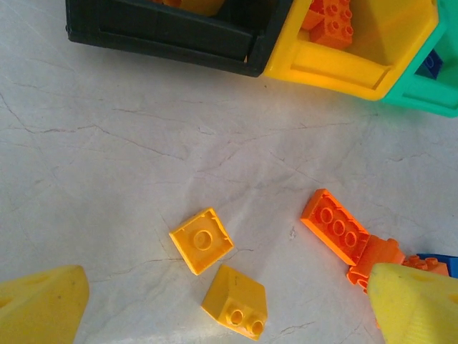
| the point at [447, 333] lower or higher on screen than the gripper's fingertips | lower |
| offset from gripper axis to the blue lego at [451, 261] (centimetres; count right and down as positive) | 21, 11 |
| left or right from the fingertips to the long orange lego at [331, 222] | right |
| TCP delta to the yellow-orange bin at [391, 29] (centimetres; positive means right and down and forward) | 14, -8, 19 |
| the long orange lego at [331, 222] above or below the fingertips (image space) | above |
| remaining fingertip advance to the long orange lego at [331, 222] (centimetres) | 12 |
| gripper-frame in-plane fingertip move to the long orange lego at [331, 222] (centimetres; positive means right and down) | 9, 6 |
